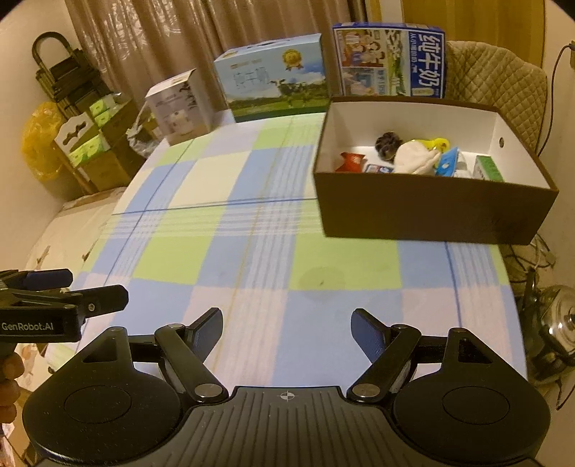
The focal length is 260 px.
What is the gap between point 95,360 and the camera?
0.201 ft

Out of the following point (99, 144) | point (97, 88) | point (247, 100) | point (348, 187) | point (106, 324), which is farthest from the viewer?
point (97, 88)

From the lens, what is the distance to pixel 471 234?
0.313 meters

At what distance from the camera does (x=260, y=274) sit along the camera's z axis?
38.0cm

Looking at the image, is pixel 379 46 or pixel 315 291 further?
pixel 379 46

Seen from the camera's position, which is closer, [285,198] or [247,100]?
[285,198]

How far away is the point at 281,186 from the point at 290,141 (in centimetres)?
16.0

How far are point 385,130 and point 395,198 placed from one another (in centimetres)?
24.5

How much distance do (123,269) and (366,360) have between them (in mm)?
448

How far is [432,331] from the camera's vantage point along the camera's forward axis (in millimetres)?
273

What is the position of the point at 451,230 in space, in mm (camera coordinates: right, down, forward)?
(226, -26, 320)

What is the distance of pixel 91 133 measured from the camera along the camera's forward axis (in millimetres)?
1142

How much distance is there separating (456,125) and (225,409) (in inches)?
22.18

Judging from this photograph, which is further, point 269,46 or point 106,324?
point 269,46

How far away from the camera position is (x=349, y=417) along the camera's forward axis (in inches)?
1.92

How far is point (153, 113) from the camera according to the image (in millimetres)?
620

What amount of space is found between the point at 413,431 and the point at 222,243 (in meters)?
0.417

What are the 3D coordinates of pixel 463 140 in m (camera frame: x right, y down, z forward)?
(0.356, -0.220, 0.425)

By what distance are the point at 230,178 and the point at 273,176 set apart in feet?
0.313

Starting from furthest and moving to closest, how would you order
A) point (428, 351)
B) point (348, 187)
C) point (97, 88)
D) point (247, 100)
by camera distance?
point (97, 88) → point (247, 100) → point (348, 187) → point (428, 351)

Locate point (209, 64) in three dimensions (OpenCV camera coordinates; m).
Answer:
(-0.474, -1.144, 1.327)

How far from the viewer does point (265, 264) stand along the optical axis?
38.9cm

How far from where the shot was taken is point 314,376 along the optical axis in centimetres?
27.6
